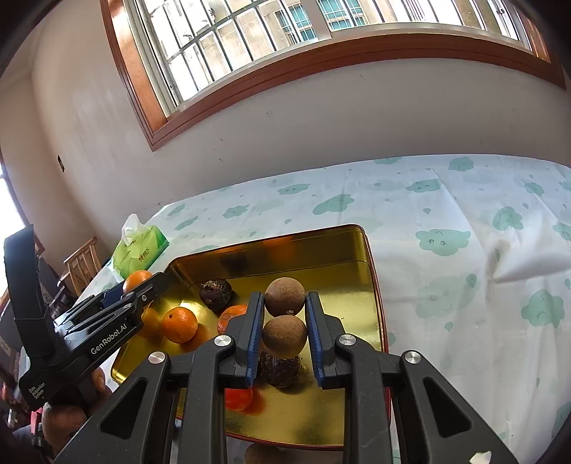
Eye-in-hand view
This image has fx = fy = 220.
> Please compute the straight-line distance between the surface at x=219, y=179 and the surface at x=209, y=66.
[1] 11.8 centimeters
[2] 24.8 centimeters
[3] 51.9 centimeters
[3]
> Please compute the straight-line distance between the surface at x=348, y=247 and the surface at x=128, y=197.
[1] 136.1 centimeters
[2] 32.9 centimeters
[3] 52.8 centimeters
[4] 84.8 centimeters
[1]
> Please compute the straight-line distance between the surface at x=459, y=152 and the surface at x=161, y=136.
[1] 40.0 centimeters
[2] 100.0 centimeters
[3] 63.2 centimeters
[2]
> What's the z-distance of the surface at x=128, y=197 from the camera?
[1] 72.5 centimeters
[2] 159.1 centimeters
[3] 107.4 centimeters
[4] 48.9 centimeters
[3]
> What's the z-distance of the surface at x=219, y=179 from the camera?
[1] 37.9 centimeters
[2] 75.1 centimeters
[2]
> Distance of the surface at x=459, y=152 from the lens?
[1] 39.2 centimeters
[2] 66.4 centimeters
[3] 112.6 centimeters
[1]
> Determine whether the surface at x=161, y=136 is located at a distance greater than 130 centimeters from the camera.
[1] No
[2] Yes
[1]
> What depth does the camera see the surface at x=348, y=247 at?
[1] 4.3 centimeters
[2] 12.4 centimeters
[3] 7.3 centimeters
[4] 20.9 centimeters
[4]
